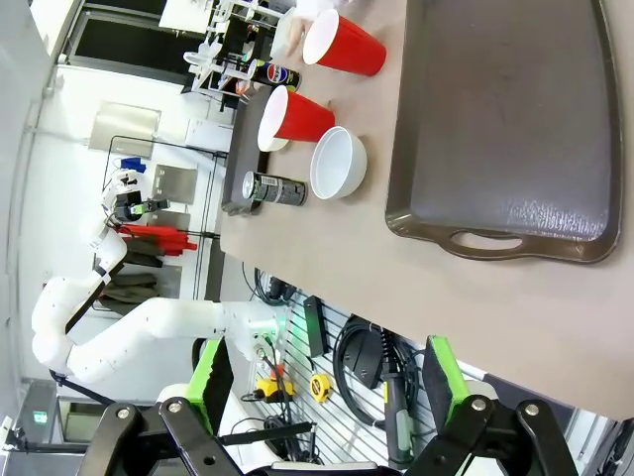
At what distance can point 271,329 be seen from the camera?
1.010m

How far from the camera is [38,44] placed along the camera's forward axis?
203.9 cm

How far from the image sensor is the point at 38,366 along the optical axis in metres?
2.997

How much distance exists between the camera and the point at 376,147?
51.4 cm

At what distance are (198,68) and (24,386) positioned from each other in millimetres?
3831

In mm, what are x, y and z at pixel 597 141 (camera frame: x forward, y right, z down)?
(240, 249, -92)

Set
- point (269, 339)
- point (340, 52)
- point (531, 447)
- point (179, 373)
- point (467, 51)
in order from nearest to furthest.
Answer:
1. point (531, 447)
2. point (467, 51)
3. point (340, 52)
4. point (269, 339)
5. point (179, 373)

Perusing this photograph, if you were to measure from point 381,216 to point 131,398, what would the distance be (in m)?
4.177

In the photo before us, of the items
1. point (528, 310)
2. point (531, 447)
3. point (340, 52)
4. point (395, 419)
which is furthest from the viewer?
point (395, 419)

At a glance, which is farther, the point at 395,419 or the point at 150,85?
the point at 150,85

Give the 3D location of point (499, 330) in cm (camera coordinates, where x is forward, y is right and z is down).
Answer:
(31.9, 18.1, 8.4)

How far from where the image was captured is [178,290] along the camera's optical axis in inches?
155.10

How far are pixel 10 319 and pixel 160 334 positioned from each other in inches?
129.95

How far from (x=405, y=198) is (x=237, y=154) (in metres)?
0.784

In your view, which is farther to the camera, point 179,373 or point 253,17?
point 179,373

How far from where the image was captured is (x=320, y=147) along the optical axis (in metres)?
0.570

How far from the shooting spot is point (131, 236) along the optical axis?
337.4cm

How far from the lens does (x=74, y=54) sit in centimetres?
269.3

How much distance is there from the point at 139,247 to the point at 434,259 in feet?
12.035

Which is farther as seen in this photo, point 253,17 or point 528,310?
point 253,17

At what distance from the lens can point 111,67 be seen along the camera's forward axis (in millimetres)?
2952

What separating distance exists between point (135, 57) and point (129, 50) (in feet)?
0.355

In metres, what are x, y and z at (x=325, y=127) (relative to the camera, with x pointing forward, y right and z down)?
(0.614, 0.014, -0.209)
